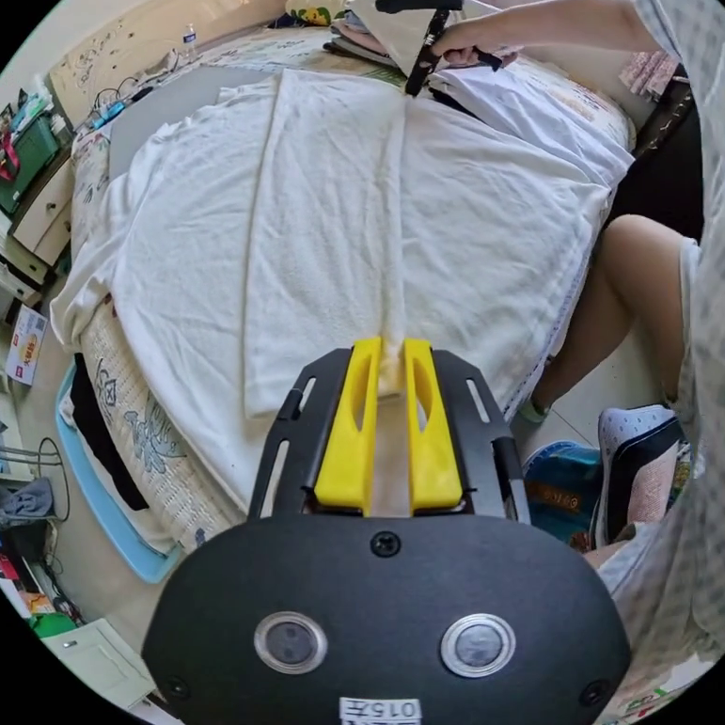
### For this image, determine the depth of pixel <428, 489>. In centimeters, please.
Somewhere near 6.4 centimeters.

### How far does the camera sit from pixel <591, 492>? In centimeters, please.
I'd estimate 33.8 centimeters.

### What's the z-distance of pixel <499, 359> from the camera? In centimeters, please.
Its depth is about 17.8 centimeters.

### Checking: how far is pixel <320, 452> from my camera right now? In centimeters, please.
Approximately 7.5 centimeters.

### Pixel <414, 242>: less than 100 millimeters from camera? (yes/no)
No

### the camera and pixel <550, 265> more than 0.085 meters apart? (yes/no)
Yes

